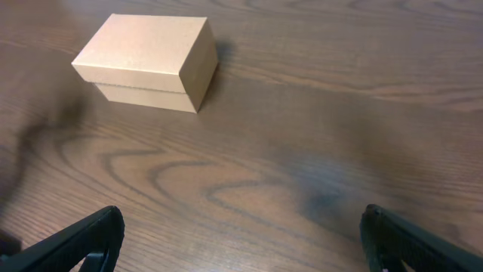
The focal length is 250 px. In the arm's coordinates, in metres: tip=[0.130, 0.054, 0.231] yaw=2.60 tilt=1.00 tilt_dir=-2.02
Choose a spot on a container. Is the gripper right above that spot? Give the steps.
Container: at (147, 60)
Spot straight below the gripper: (268, 269)
Gap right in the image ~ -0.161 m
Gap up in the image ~ 0.271 m
Image right, in the arm's axes = (cos(yaw), sin(yaw)) = (cos(2.60), sin(2.60)) = (-0.857, 0.516)
Image up, in the arm's axes = (-sin(yaw), cos(yaw)) = (-0.516, -0.857)
Move = gap right * image right + gap up * image up = -0.161 * (-0.857, 0.516) + 0.271 * (-0.516, -0.857) = (-0.002, -0.315) m
New position = tip + move = (0.130, 0.054) + (-0.002, -0.315) = (0.128, -0.261) m
Length of the move = sqrt((-0.002)**2 + (-0.315)**2) = 0.315 m
Lined up (within 0.02 m)? 0.315 >= 0.02, so no
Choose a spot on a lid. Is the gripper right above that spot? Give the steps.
Lid: at (144, 45)
Spot straight below the gripper: (268, 269)
Gap right in the image ~ -0.173 m
Gap up in the image ~ 0.307 m
Image right, in the arm's axes = (cos(yaw), sin(yaw)) = (cos(2.60), sin(2.60)) = (-0.857, 0.516)
Image up, in the arm's axes = (-sin(yaw), cos(yaw)) = (-0.516, -0.857)
Move = gap right * image right + gap up * image up = -0.173 * (-0.857, 0.516) + 0.307 * (-0.516, -0.857) = (-0.010, -0.352) m
New position = tip + move = (0.130, 0.054) + (-0.010, -0.352) = (0.120, -0.298) m
Length of the move = sqrt((-0.010)**2 + (-0.352)**2) = 0.352 m
Lined up (within 0.02 m)? 0.352 >= 0.02, so no
